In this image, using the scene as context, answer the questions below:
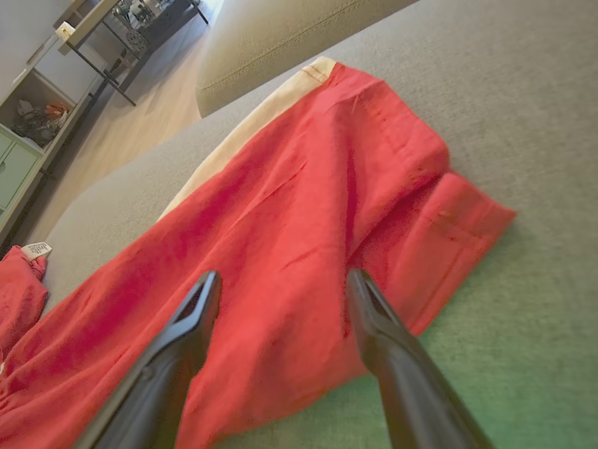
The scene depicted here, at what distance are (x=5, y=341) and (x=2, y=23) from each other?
2.683 m

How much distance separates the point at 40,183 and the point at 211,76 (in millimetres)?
2137

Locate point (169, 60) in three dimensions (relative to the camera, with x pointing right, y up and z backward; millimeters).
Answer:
(-777, 990, -1846)

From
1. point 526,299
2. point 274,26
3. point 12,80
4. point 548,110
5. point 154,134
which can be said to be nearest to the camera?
point 526,299

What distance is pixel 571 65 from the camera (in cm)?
16.2

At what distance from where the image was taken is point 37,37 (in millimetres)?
2020

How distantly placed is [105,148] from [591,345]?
6.637ft

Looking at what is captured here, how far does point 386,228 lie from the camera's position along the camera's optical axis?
15.2 centimetres

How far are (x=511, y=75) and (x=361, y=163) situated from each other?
9.8 centimetres

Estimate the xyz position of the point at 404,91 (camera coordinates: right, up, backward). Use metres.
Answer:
(0.069, 0.087, -0.211)

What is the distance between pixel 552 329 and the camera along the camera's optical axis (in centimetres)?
11.4

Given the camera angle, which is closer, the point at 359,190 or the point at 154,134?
the point at 359,190

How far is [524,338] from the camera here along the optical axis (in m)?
0.117

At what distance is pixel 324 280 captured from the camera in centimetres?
13.2

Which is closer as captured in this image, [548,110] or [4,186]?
[548,110]

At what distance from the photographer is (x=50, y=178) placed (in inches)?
79.10

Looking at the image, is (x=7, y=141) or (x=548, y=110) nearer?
(x=548, y=110)

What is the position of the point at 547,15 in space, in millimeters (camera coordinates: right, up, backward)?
(145, 122, -186)

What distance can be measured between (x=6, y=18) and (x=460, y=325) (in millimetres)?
2991

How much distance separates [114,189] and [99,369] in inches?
12.32

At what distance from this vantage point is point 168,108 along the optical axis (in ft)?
4.826

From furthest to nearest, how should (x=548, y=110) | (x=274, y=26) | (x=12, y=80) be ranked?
(x=12, y=80)
(x=274, y=26)
(x=548, y=110)

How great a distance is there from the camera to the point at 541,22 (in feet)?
0.608
